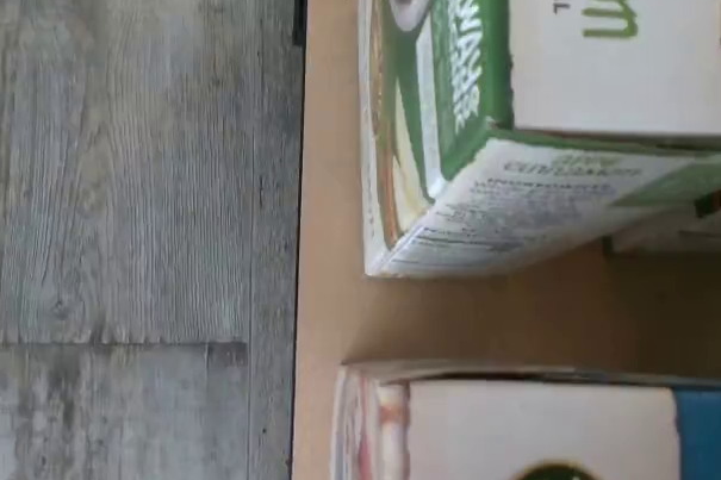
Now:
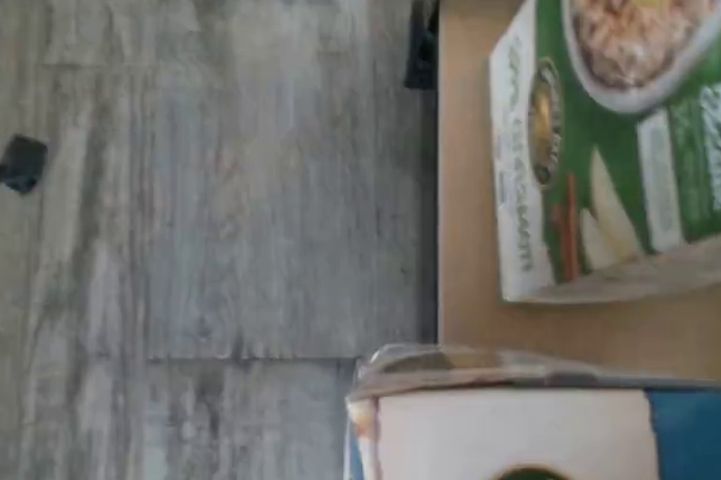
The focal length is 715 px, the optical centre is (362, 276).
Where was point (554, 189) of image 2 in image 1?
[380, 139]
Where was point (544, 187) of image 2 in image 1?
[376, 138]
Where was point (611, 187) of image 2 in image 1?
[406, 125]
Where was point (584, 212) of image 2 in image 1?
[394, 161]
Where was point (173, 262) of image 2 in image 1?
[29, 235]
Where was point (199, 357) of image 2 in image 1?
[54, 340]
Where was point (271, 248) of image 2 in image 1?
[139, 220]
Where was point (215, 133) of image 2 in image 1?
[81, 94]
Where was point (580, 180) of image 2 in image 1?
[392, 123]
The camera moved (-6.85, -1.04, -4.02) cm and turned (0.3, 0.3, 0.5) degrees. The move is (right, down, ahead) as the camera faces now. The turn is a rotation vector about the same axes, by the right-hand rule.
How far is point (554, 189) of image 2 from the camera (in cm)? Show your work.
Match in image 1: (380, 139)
Lens distortion: small
Without the rotation = (380, 139) rotated by (-0.3, -0.3, -0.5) degrees = (375, 143)
Shift in x = 375 - 554 = -179 px
Pixels from centre = 375 - 362 = 13 px
Depth = (focal length * move right - pixels from centre * move ahead) / shift = (715 * (-6.85) - 13 * (-4.02)) / (-179) = (-4897.75 - (-52.26)) / (-179) = -4845.49 / (-179) = 27.1 cm
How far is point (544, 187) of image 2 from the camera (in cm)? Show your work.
Match in image 1: (376, 138)
Lens distortion: small
Without the rotation = (376, 138) rotated by (-0.3, -0.3, -0.5) degrees = (371, 142)
Shift in x = 371 - 544 = -173 px
Pixels from centre = 371 - 362 = 9 px
Depth = (focal length * move right - pixels from centre * move ahead) / shift = (715 * (-6.85) - 9 * (-4.02)) / (-173) = (-4897.75 - (-36.18)) / (-173) = -4861.57 / (-173) = 28.1 cm
